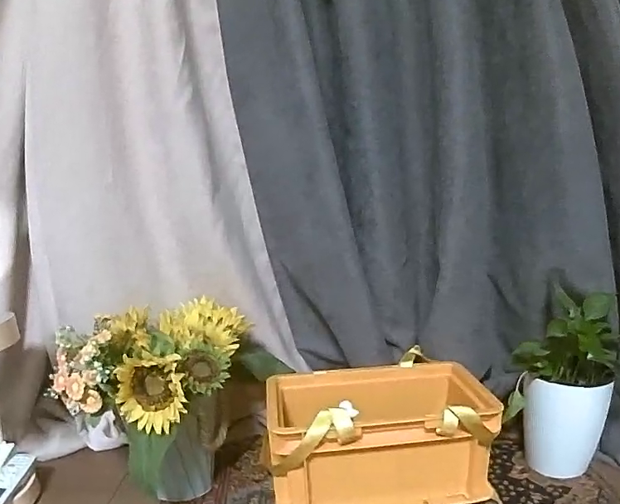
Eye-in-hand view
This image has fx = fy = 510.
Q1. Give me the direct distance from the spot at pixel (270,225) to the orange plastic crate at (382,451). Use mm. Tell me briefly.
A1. About 393 millimeters, straight-line.

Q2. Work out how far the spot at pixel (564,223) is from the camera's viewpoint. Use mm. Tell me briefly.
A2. Approximately 691 millimeters.

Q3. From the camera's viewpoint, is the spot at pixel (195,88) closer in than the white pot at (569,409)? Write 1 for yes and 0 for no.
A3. 0

